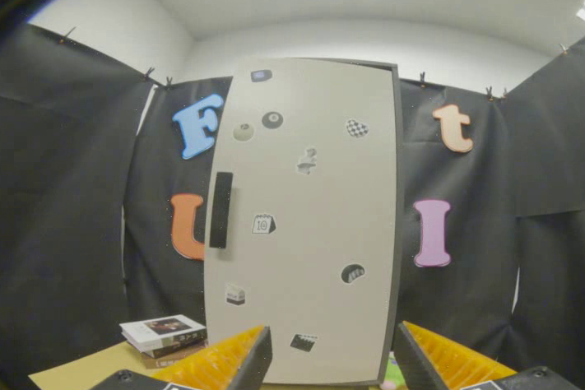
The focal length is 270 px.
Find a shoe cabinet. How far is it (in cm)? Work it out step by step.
Pixel: (304, 222)
Edges: (206, 215), (399, 231)
Size in pixels = √((399 − 206)² + (231 − 215)²) = 194 px
Actual size ≈ 36.8 cm
Depth = focal length × actual size ÷ size in pixels = 270 × 36.8 ÷ 194 = 51.2 cm
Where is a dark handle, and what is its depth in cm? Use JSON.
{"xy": [220, 209], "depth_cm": 48.0}
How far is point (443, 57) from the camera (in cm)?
135.9
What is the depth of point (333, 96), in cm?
50.5
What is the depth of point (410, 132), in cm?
102.3
